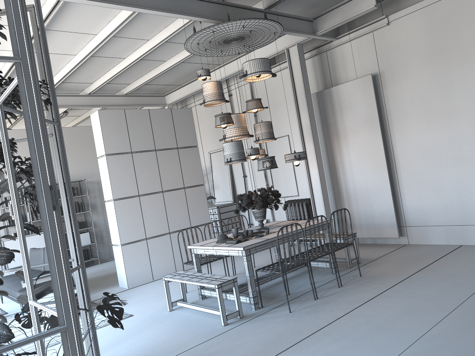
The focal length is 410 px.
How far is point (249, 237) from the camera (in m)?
5.610
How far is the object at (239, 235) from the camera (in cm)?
600.2
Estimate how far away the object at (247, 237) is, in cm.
571.0
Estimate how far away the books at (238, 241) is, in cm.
541.1
